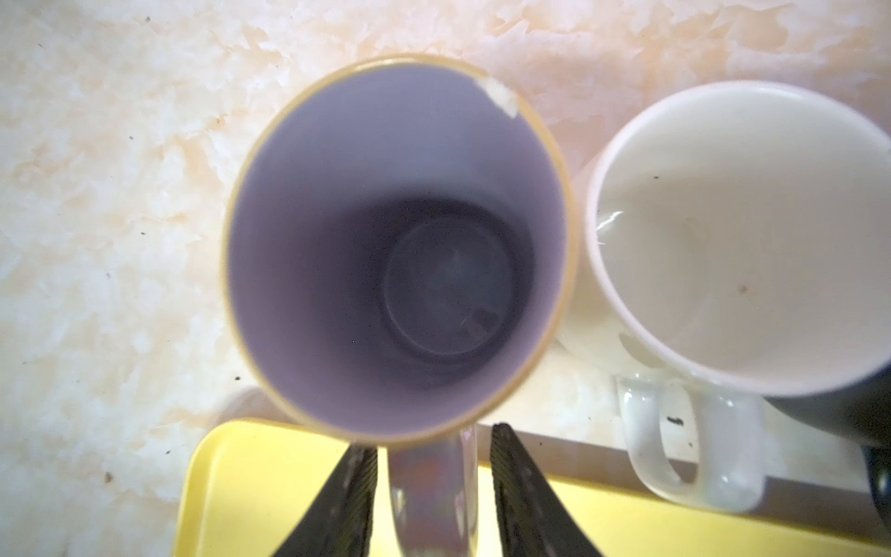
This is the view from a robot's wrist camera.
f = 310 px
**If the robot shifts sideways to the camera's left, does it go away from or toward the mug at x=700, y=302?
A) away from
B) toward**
A

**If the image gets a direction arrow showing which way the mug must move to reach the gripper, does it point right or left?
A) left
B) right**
A

